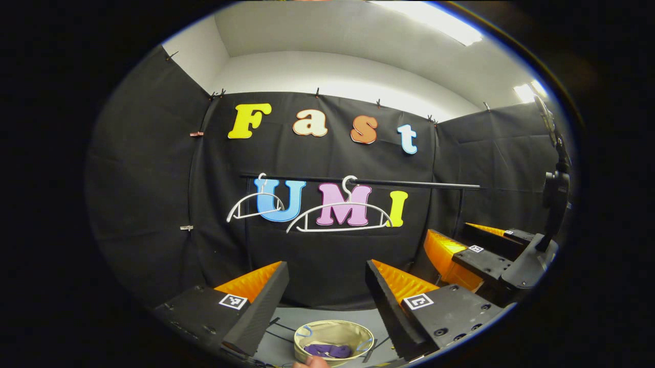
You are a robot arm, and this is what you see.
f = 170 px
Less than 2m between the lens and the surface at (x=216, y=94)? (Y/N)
Y

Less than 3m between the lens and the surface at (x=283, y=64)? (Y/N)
Y

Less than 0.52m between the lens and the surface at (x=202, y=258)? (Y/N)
N

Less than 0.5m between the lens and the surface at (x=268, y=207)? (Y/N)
N

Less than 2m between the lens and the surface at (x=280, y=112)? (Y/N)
Y

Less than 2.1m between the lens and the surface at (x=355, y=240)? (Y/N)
Y

